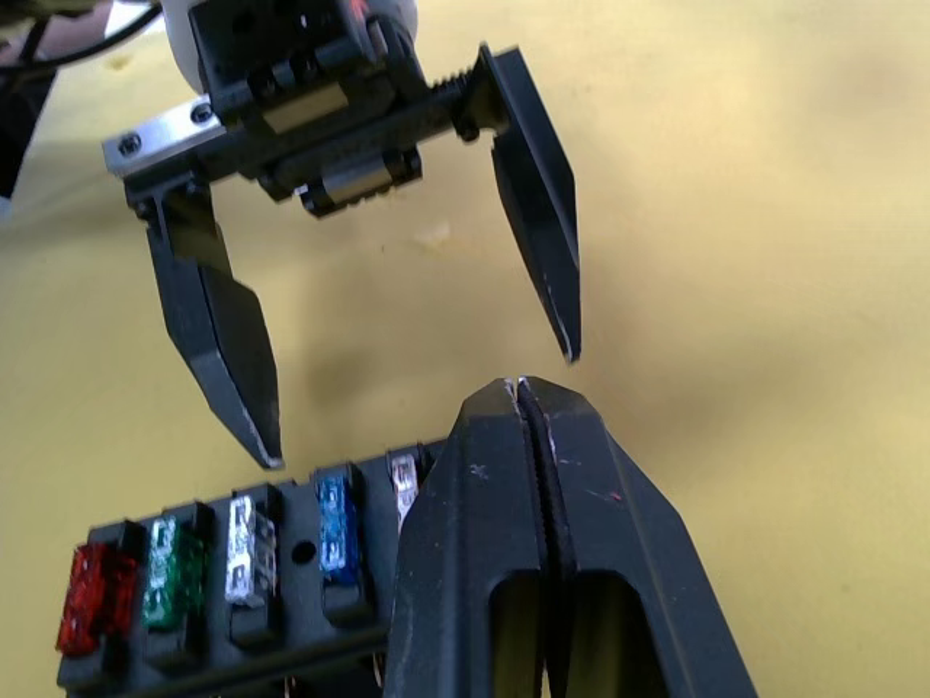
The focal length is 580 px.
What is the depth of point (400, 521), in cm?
10.4
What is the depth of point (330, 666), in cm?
10.2
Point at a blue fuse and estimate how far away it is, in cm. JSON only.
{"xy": [340, 560], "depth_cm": 9.8}
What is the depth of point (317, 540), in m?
0.108
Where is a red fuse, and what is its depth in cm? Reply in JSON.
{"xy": [98, 602], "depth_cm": 10.5}
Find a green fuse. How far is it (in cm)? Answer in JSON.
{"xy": [176, 551], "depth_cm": 10.7}
